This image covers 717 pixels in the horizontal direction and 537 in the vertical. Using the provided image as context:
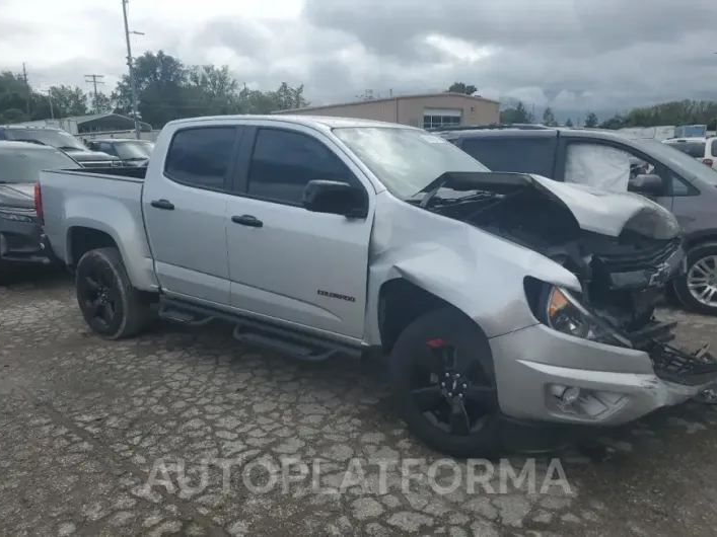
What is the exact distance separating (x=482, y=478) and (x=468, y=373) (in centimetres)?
54

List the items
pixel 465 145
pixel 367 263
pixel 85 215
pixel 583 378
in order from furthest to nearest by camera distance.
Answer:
1. pixel 465 145
2. pixel 85 215
3. pixel 367 263
4. pixel 583 378

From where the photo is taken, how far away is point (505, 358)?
9.95 ft

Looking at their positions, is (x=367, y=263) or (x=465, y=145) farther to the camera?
(x=465, y=145)

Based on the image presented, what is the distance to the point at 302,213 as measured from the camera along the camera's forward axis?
155 inches

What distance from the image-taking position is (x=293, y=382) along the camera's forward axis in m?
4.52

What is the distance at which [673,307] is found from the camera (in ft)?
20.4

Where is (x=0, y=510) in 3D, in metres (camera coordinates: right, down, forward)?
(-1.70, 1.15, 3.00)

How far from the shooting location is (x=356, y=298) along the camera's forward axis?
12.1 ft

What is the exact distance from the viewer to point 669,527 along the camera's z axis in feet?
9.15

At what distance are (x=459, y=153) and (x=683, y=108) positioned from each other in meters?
74.9

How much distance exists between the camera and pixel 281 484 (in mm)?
3181

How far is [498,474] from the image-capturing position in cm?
324

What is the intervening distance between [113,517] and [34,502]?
1.47 feet

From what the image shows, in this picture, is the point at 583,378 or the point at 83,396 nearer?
the point at 583,378

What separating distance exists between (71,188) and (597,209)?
14.3 ft

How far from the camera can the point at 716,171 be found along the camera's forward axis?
646 cm

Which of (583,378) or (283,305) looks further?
(283,305)

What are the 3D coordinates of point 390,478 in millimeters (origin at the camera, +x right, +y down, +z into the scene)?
(166, 1073, 3227)

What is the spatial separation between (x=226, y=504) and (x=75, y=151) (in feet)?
41.2

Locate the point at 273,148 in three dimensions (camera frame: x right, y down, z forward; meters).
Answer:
(-0.58, -0.81, 4.28)

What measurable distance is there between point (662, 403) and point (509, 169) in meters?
4.06

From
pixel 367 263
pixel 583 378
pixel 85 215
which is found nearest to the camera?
pixel 583 378
